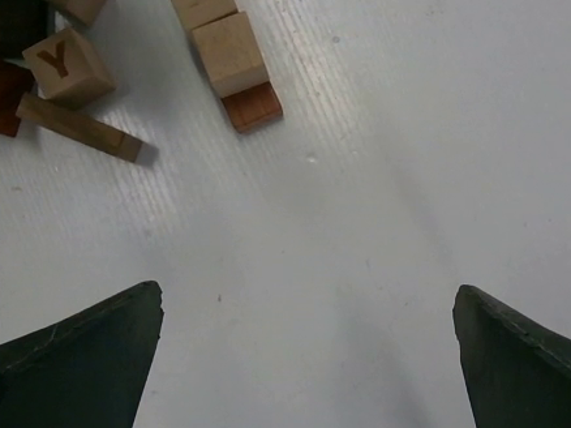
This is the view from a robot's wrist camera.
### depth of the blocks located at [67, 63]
Its depth is about 0.287 metres.

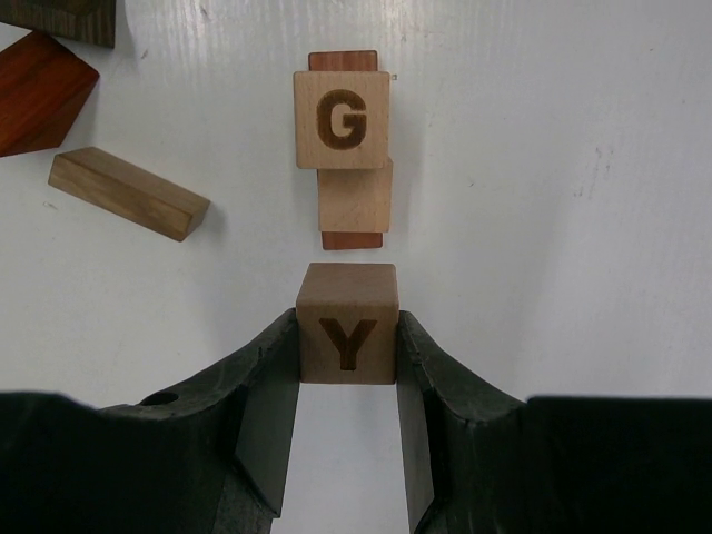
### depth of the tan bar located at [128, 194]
Its depth is about 0.186 metres.

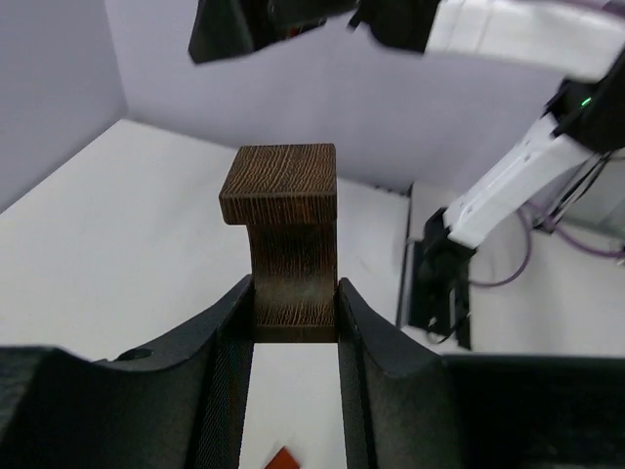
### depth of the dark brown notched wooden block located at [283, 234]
Its depth is about 0.124 metres.

